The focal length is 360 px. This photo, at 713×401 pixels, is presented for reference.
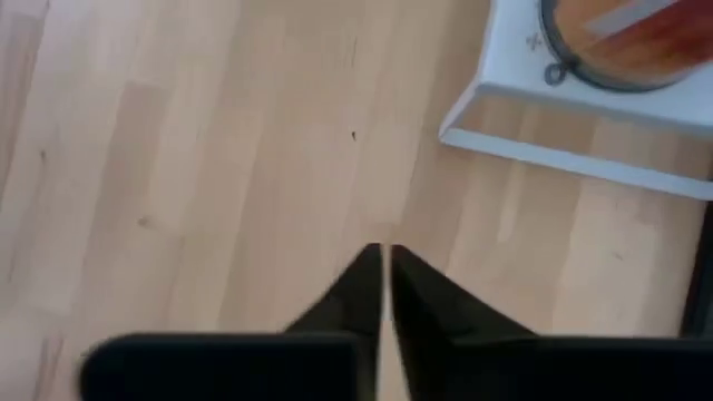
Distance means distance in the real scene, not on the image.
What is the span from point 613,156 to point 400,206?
0.592 feet

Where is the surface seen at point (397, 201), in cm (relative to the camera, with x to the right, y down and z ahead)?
(3.7, 0.1, 31.1)

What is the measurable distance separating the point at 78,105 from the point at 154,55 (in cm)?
8.8

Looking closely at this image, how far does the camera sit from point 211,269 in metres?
0.32

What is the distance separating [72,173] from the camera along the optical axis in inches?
13.28

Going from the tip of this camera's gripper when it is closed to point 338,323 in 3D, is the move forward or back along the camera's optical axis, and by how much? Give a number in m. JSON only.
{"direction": "back", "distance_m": 0.048}

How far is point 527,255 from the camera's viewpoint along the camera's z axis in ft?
0.99

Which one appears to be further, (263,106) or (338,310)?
(263,106)

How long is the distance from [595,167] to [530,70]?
19.0 cm

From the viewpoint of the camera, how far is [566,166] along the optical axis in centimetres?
29.9

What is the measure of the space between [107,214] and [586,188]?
1.394 feet

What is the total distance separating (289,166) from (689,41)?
0.26 meters

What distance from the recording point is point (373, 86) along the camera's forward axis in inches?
12.40

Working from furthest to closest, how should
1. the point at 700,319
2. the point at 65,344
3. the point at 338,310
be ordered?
the point at 65,344 → the point at 700,319 → the point at 338,310

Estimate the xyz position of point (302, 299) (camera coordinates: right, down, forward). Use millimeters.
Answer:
(-45, 87, 316)

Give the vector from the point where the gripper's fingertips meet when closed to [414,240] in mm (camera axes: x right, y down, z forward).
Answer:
(41, 15, 200)

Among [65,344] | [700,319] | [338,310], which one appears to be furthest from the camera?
[65,344]

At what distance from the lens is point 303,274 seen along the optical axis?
316 mm

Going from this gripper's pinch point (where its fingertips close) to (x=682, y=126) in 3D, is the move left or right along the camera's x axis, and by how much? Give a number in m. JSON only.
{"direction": "right", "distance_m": 0.128}

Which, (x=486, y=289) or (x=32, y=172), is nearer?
(x=486, y=289)

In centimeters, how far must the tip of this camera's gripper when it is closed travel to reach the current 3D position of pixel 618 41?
12.0

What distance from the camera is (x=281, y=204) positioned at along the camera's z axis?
0.32 meters

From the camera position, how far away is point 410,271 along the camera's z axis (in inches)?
3.41

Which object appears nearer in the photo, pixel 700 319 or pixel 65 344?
pixel 700 319

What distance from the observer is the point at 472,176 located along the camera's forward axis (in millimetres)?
306

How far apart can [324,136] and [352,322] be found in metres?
0.27

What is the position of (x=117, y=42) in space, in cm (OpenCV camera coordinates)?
(-22.3, -14.8, 33.7)
